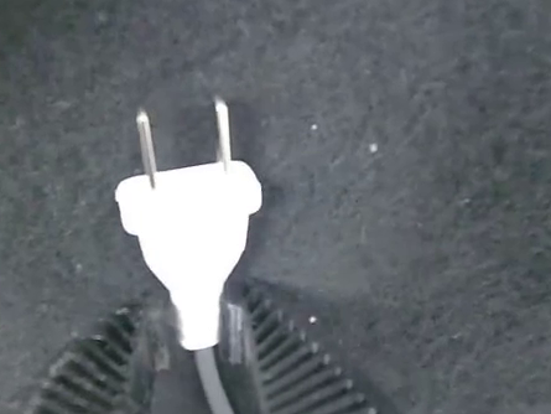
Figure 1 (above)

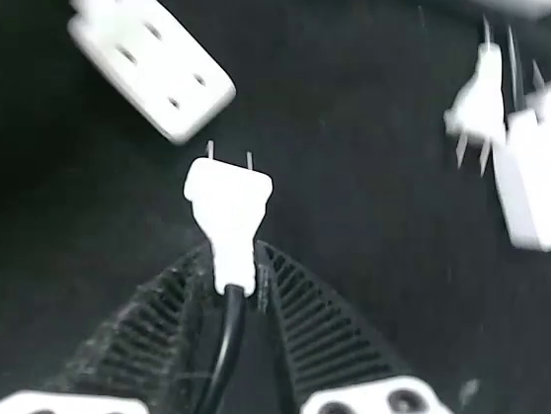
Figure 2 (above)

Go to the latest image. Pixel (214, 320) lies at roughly 0.175 m from the camera.
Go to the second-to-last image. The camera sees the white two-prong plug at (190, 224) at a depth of 0.104 m.
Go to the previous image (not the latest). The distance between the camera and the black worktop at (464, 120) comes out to 0.108 m.
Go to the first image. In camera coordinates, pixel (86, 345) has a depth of 0.097 m.
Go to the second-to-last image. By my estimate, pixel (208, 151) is 0.106 m from the camera.
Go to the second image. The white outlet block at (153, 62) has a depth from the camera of 0.150 m.
